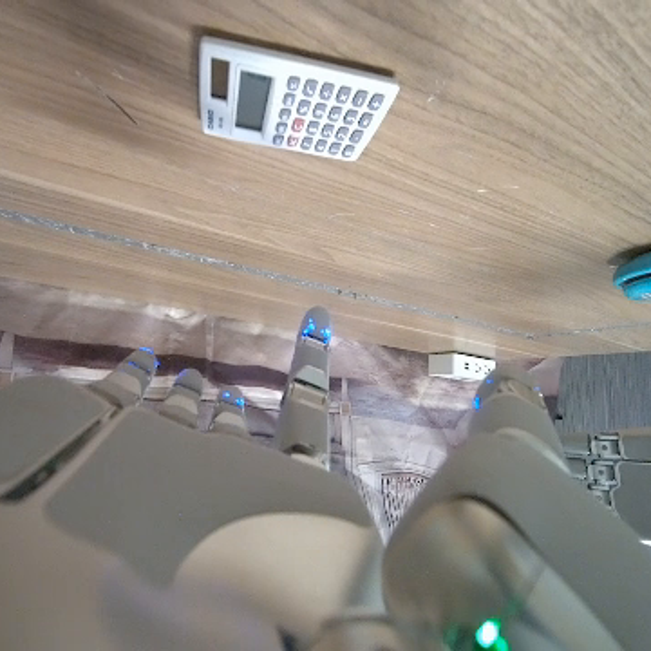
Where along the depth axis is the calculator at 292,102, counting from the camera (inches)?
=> 7.1 in.
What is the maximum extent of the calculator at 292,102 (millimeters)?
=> 84 mm.
